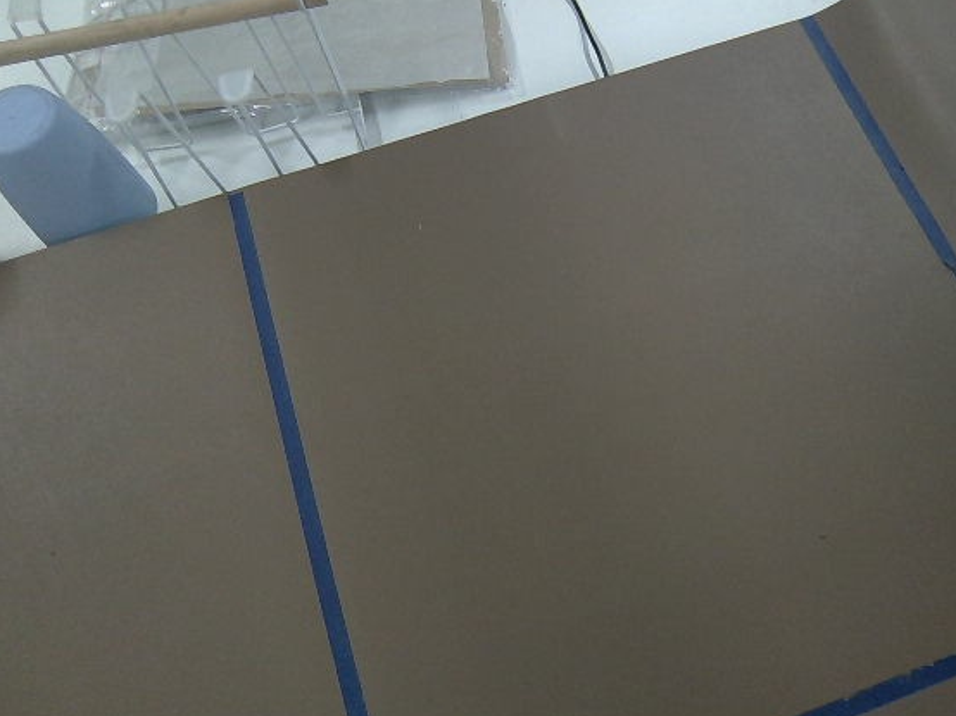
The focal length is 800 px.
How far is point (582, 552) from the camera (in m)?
0.43
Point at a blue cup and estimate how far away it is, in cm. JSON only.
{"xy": [62, 166], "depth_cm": 48.5}
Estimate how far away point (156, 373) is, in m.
0.47
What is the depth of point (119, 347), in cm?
47.9
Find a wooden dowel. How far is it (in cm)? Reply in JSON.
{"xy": [149, 25], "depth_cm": 47.6}
